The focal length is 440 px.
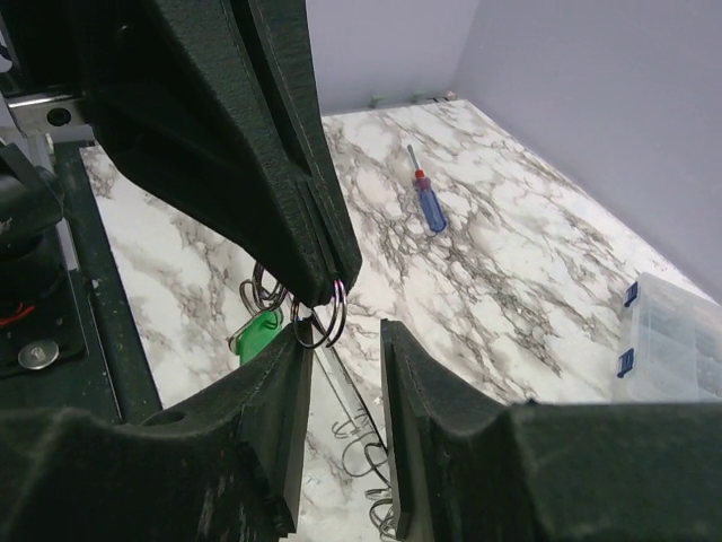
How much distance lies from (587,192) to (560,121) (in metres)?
0.133

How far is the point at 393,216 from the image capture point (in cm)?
60.9

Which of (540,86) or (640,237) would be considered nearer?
(640,237)

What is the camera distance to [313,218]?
4.40 inches

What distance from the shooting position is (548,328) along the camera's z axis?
52.7cm

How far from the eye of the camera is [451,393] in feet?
0.274

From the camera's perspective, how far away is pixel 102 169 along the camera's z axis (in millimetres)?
563

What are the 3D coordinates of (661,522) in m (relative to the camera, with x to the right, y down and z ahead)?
(0.019, 0.016, 0.028)

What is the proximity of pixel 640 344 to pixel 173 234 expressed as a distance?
1.768 ft

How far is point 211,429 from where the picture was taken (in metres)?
0.060

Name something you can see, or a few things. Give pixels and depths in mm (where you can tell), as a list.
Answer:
- marble bench (508, 282): 565 mm
- thin metal keyring (318, 320)

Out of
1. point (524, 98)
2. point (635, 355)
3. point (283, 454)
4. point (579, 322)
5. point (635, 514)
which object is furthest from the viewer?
point (524, 98)

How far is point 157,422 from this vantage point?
0.067 m

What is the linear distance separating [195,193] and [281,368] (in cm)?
6.1

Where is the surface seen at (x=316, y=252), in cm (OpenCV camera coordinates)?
(-1.2, -0.5, 11.2)

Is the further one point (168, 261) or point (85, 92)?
point (168, 261)

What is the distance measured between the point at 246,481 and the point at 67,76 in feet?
0.410

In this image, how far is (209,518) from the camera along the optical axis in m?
0.059
